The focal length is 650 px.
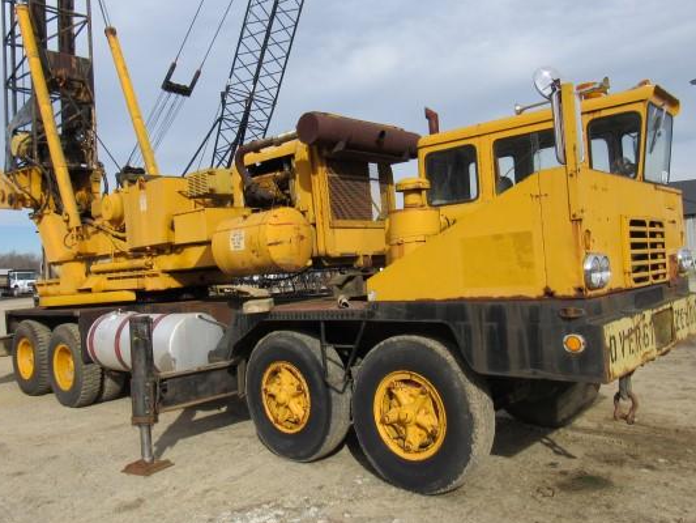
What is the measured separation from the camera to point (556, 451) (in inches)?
215

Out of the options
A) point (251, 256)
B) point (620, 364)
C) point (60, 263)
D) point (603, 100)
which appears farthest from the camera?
point (60, 263)

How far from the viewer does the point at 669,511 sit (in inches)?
165

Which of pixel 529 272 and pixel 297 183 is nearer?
pixel 529 272

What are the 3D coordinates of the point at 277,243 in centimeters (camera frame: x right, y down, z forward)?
(-63, -16, 582)

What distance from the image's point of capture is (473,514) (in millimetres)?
4193

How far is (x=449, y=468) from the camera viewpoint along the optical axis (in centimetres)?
429

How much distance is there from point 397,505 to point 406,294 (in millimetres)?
1401

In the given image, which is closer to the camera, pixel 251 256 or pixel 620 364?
pixel 620 364

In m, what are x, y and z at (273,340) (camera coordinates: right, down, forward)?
(-0.63, 0.67, 5.50)

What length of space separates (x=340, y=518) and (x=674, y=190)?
3.78 metres

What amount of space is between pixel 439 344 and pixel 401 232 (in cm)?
106

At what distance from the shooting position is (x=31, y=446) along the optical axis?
6.36 meters

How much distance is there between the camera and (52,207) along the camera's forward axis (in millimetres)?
9559

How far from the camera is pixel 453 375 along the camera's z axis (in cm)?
425

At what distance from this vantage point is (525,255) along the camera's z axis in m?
4.03

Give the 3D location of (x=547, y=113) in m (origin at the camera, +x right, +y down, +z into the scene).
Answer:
(1.54, -1.14, 5.07)

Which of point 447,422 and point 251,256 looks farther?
point 251,256

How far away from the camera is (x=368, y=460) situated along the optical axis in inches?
195

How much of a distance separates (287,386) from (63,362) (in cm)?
455

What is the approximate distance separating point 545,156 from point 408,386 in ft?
6.99

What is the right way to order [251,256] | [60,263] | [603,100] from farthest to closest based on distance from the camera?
[60,263] → [251,256] → [603,100]

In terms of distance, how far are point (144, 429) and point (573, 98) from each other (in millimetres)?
4104
